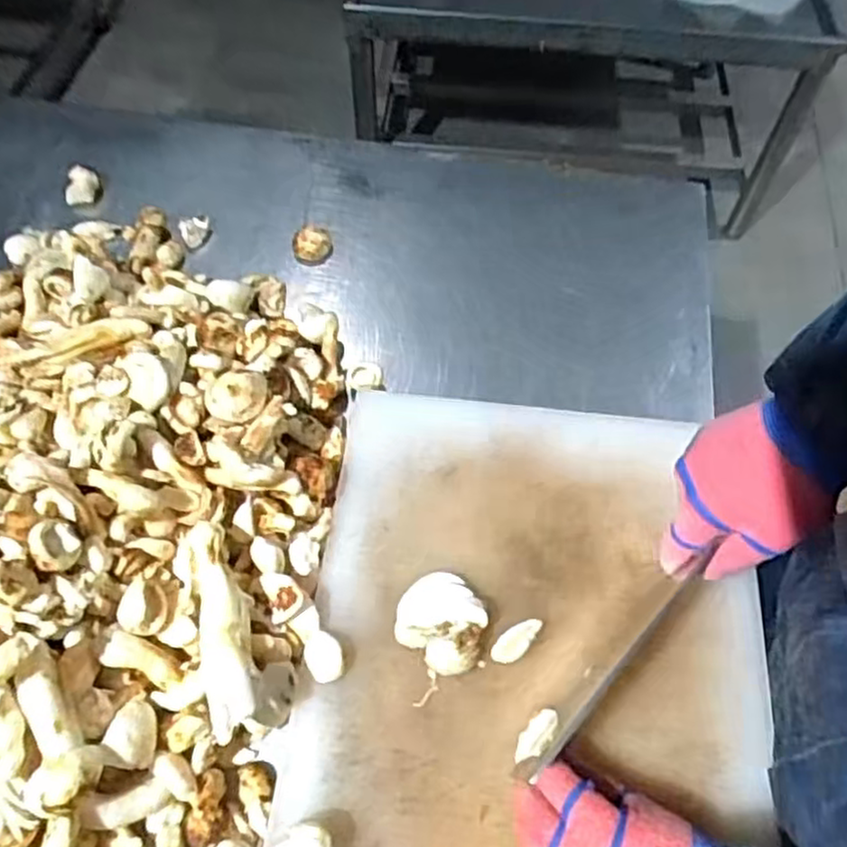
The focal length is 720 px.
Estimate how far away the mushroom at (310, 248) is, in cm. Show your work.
Endpoints: (312, 225), (312, 266)
Physical span ≈ 4.1 cm
Span in pixels = 266 − 225 = 41 px
Distance = focal length × physical span / span in pixels = 720 × 4.1 / 41 = 72.0 cm
